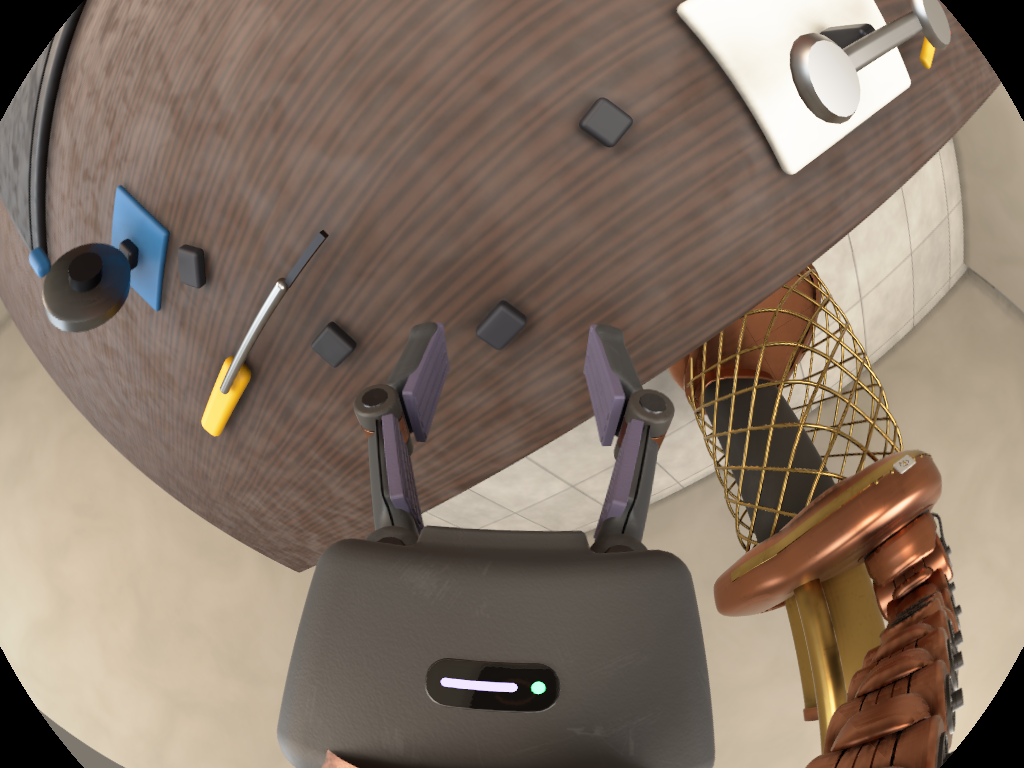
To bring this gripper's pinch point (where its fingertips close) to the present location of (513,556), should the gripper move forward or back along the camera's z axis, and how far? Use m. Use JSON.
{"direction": "back", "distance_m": 0.081}

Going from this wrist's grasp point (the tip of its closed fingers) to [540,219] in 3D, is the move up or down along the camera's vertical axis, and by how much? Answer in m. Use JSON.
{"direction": "up", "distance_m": 0.085}

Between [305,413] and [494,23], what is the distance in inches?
13.45

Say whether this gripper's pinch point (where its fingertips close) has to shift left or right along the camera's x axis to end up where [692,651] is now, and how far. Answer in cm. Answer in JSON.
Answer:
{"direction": "right", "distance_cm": 2.7}

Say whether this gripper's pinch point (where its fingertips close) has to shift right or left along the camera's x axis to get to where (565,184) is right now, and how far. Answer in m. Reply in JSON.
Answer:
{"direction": "right", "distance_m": 0.028}

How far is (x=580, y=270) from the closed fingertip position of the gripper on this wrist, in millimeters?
97

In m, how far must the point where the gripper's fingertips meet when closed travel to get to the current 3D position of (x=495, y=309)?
0.085

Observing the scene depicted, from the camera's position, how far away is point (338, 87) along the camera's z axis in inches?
4.96

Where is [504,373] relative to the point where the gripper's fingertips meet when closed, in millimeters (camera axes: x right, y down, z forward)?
(-7, 0, 118)

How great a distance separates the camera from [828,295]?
0.570 m

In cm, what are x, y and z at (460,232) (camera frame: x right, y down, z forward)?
(-3.0, -8.8, 18.8)

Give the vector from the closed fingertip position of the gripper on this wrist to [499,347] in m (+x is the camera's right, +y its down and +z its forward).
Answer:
(-0.010, -0.016, 0.090)

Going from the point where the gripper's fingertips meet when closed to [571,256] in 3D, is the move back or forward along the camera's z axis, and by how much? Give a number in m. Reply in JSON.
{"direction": "forward", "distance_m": 0.059}

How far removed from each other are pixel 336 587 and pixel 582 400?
9.39 inches

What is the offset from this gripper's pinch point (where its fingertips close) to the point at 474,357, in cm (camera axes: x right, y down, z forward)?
(-2.8, -1.1, 11.0)

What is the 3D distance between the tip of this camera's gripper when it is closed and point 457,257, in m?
0.098

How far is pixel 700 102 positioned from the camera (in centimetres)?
12.5

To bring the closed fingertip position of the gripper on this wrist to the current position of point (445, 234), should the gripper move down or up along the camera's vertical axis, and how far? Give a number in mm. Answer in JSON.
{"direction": "up", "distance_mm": 80}

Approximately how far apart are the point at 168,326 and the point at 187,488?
0.509 meters

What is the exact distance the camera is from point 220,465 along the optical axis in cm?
38.9
